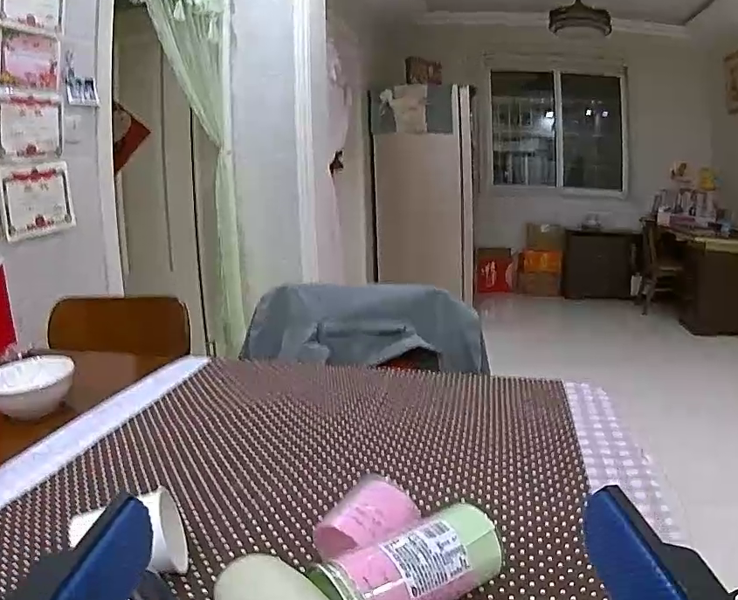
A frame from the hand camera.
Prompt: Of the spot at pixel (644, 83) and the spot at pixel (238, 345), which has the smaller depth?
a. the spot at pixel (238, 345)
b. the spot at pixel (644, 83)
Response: a

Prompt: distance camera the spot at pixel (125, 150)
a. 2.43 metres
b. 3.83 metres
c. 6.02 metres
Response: a

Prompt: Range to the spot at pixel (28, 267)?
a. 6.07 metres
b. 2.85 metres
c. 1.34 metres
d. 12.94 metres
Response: c

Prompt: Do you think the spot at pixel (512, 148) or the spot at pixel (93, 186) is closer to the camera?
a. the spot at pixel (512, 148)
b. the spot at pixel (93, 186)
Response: b

